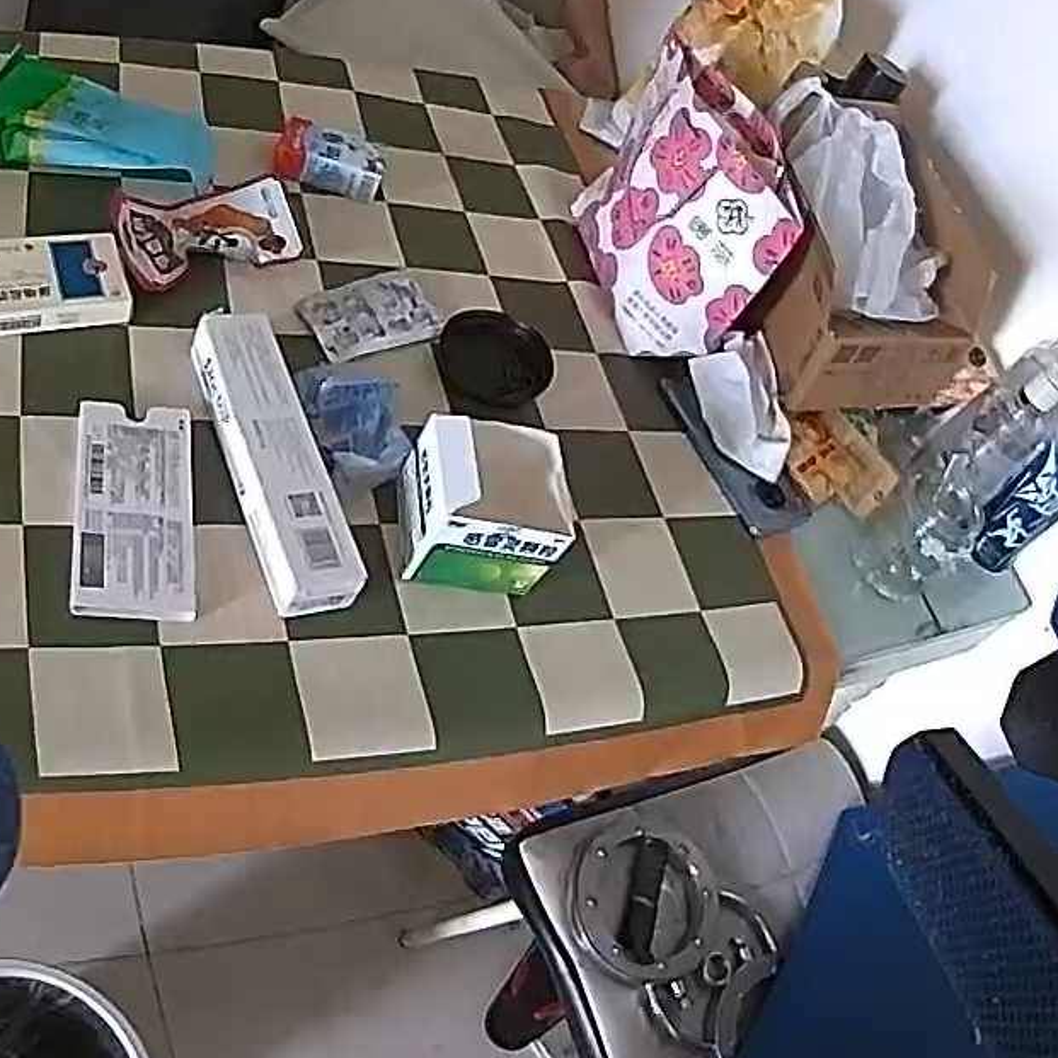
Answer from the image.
How far is the cardboard box @ (878, 331) away from the red wrapper @ (205, 229)? Reply in plain English.
~53.5 cm
How far is the flowered bag @ (694, 212) away from the open green-and-white box @ (486, 501)? Reply in plain English.
~33.7 cm
How far is the black lid @ (496, 358) away from the blue-and-white box @ (26, 285)? Reply in plain English.
~34.6 cm
How far is the flat white carton @ (132, 511) away from the long white box @ (275, 460)? Reply in plain English.
~9.2 cm
